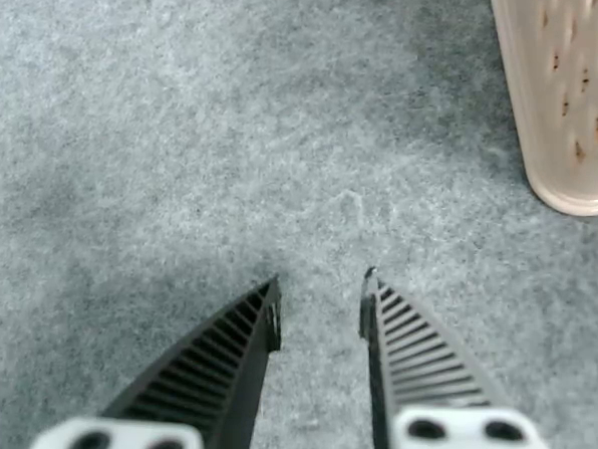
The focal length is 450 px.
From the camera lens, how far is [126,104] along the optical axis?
0.686 ft

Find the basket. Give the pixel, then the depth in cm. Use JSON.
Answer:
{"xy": [571, 94], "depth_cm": 13.5}

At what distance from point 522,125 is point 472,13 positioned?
5.5cm

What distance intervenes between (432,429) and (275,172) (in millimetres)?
129

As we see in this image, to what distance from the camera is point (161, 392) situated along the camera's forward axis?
0.288 feet

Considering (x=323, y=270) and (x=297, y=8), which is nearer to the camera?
(x=323, y=270)

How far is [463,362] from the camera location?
3.56 inches

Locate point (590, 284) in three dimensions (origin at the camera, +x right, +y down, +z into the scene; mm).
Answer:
(100, 21, 155)

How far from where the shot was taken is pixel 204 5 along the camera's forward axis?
0.700 ft

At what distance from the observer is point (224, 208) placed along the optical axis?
7.40 inches

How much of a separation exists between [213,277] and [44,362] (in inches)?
3.07

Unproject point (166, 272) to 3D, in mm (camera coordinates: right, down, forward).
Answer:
(-54, 20, 186)

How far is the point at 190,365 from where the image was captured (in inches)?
3.76

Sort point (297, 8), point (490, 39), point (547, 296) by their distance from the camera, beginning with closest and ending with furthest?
point (547, 296), point (490, 39), point (297, 8)

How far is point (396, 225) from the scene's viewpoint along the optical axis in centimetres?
17.2

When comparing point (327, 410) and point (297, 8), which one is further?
point (297, 8)

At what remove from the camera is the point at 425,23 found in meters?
0.190
